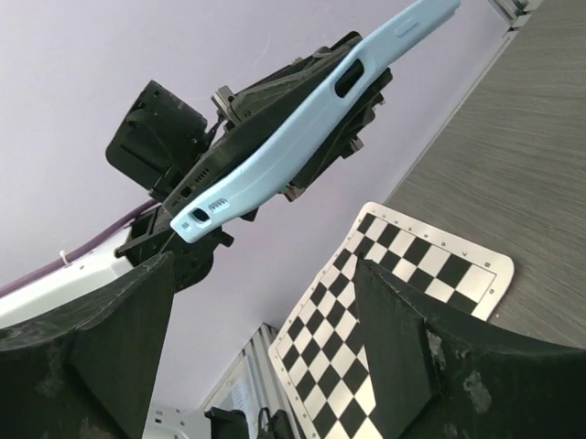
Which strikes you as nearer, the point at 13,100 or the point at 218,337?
the point at 13,100

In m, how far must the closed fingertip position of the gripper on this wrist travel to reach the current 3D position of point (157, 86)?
0.206

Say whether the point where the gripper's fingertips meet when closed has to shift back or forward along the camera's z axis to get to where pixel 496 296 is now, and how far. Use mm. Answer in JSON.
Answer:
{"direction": "forward", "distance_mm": 277}

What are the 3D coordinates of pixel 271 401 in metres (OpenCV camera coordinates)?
(-0.036, 0.301, 0.651)

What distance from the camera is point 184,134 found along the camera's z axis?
297 mm

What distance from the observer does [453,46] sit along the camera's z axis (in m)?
0.703

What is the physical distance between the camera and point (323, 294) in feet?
2.256

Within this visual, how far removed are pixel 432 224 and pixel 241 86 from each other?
0.362m

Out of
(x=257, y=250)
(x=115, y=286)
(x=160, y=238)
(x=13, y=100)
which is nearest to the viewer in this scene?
(x=115, y=286)

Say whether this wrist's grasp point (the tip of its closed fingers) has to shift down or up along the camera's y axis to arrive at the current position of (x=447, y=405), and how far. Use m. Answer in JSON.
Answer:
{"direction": "down", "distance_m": 0.017}

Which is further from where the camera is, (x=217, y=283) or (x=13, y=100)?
(x=217, y=283)

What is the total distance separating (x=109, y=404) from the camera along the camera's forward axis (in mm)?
89

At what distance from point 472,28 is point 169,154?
2.091 feet

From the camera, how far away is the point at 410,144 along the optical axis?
746 mm

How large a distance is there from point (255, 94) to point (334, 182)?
1.763 ft

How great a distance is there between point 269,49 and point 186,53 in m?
0.130

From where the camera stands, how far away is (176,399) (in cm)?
81.9

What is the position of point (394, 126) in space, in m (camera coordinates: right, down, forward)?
(0.182, -0.169, 0.728)

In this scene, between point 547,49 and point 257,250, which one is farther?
point 257,250

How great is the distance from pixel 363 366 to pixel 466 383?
19.49 inches

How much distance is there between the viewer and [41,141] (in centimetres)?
58.2

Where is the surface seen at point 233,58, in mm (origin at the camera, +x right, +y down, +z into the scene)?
(-93, -253, 614)

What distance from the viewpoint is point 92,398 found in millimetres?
81

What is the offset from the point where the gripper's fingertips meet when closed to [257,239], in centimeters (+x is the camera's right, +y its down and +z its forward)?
(-5.5, 1.9, 58.8)

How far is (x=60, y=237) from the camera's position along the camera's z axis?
639mm

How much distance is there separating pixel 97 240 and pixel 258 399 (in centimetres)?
45.8

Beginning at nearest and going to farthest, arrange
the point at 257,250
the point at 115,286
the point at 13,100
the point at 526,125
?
1. the point at 115,286
2. the point at 526,125
3. the point at 13,100
4. the point at 257,250
